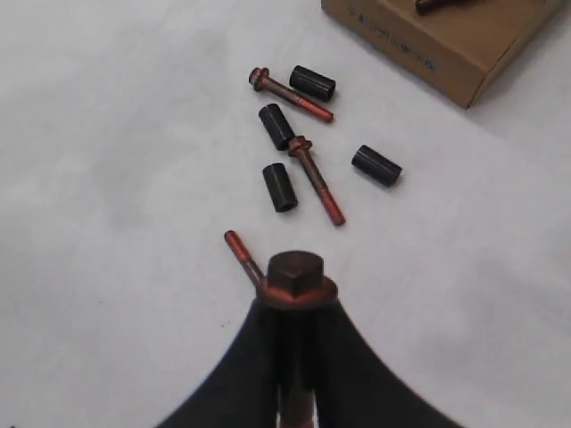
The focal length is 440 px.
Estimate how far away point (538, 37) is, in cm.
35.1
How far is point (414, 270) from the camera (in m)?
0.308
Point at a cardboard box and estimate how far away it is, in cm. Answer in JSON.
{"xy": [457, 31], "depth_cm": 34.4}
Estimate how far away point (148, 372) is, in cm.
30.3
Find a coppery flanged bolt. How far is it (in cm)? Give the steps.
Location: (260, 79)
Opposite edges: (252, 73), (316, 117)
Apparent size = sqrt((316 - 252)**2 + (117 - 73)**2) = 78 px
Real size ~ 6.2 cm
Distance = focal length * real size / apparent size = 440 * 6.2 / 78 = 35.0 cm
